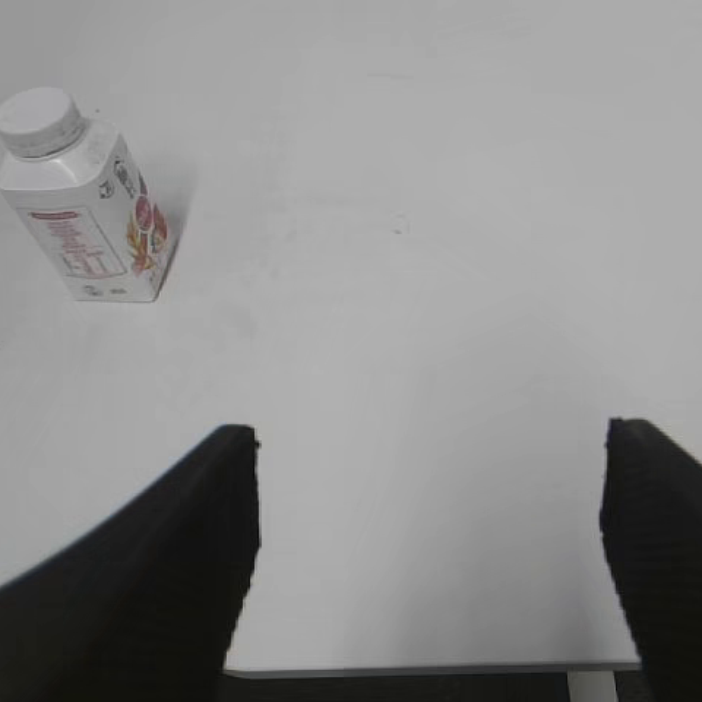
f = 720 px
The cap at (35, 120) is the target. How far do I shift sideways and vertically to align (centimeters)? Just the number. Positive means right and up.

(-19.3, +1.7)

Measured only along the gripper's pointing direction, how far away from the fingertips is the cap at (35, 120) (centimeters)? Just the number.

27.6

